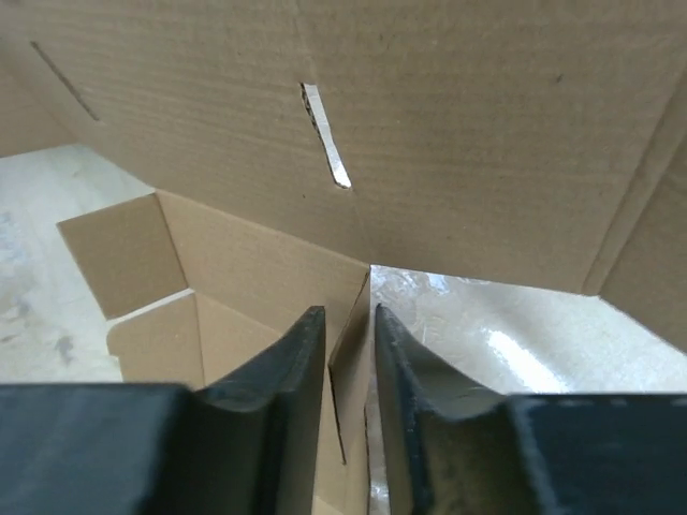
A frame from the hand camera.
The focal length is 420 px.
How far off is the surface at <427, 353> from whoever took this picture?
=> I'd estimate 99 mm.
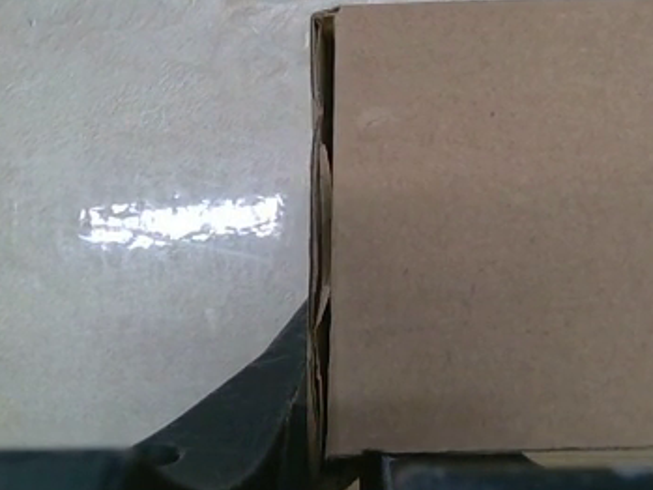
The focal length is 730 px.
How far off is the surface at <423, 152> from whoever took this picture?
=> I'd estimate 86 mm.
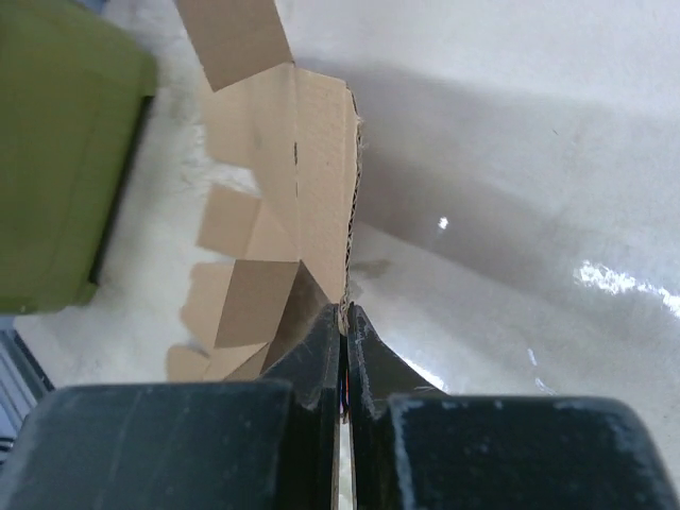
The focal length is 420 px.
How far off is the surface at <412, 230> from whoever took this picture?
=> I'd estimate 283 mm.
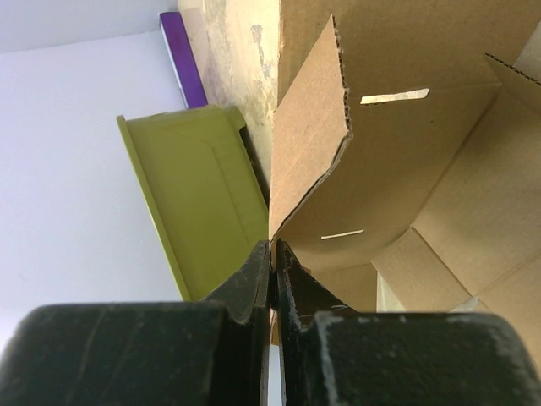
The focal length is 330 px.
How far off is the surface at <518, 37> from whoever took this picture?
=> I'd estimate 127 mm.
